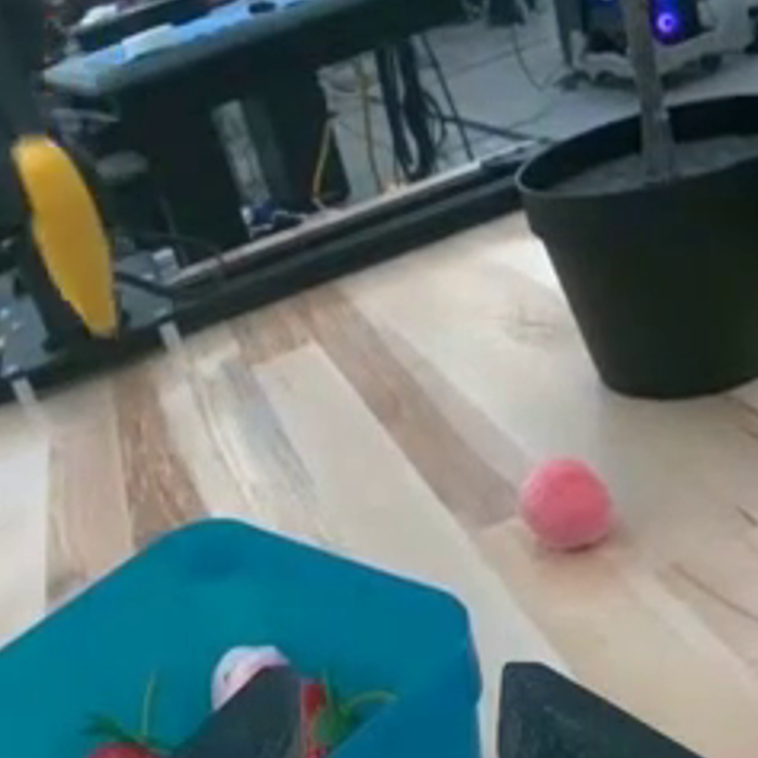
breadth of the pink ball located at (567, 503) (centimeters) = 3.1
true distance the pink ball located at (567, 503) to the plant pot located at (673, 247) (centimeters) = 11.4
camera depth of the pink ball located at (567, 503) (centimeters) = 37.5
